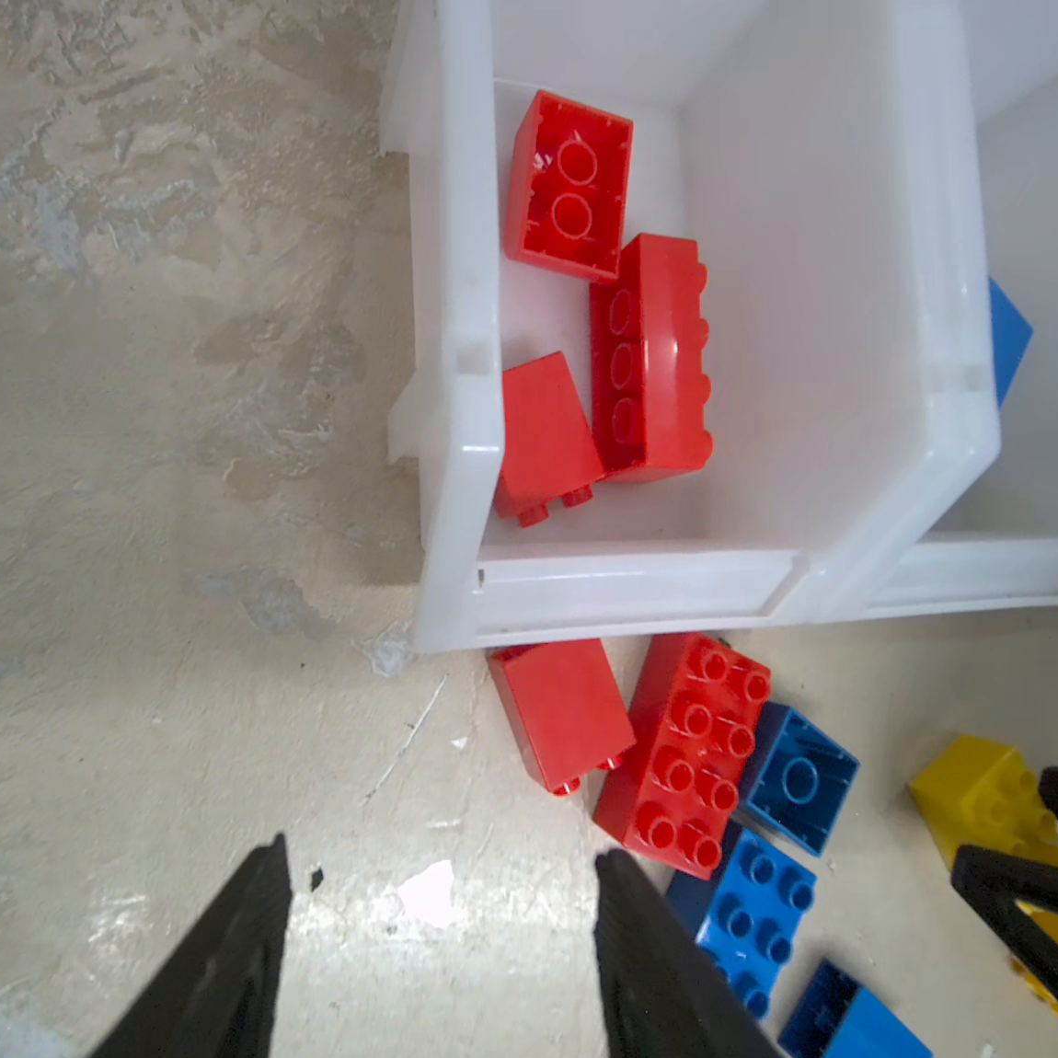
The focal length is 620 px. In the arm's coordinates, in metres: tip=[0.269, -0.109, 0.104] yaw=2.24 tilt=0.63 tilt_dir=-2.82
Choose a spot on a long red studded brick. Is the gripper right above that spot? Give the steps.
Long red studded brick: at (692, 755)
Going straight down, the gripper lands at: (365, 757)
Offset right in the image ≈ 0.098 m
Offset up in the image ≈ -0.002 m
Image right, in the arm's axes = (cos(yaw), sin(yaw)) = (cos(2.24), sin(2.24)) = (-0.620, 0.784)
Image up, in the arm's axes = (-sin(yaw), cos(yaw)) = (-0.784, -0.620)
Move = offset right · image right + offset up · image up = 0.098 · (-0.620, 0.784) + (-0.002) · (-0.784, -0.620) = (-0.059, 0.078) m
Goal = tip + move = (0.269, -0.109) + (-0.059, 0.078) = (0.210, -0.031) m
Distance to move = √((-0.059)² + 0.078²) = 0.098 m
Lined up (within 0.02 m)? 0.098 ≥ 0.02, so no
